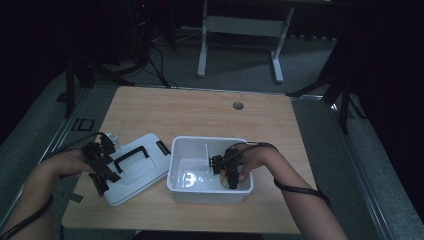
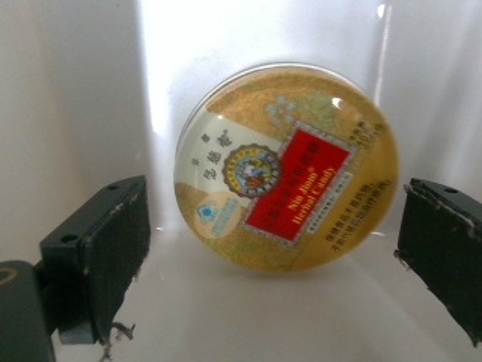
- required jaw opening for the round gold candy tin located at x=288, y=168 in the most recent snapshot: 7 cm
